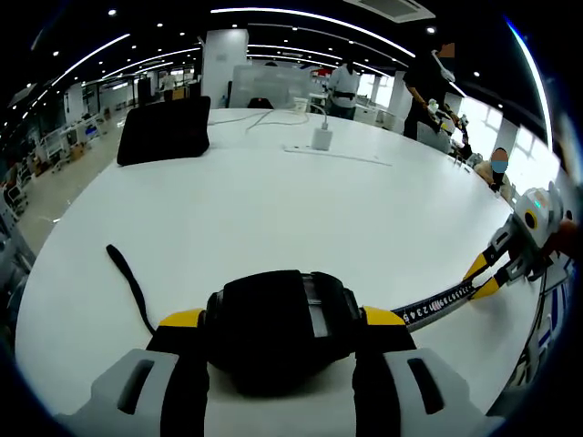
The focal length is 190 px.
Relative to the camera, the black strap at pixel [131, 280] sits at a depth of 14.2 centimetres.
In camera coordinates, the spot at pixel [244, 267] has a depth of 18.7 centimetres.
The real-world distance between the black strap at pixel [131, 280] and the spot at pixel [244, 267] is approximately 12.4 centimetres.
The distance from the camera to the spot at pixel [233, 228] is 22.6 centimetres.
The spot at pixel [264, 101] lies at roughly 91.7 centimetres from the camera.
From the lens, the spot at pixel [246, 217] is about 24.2 centimetres away.
The spot at pixel [219, 82] sits 384.0 centimetres from the camera.
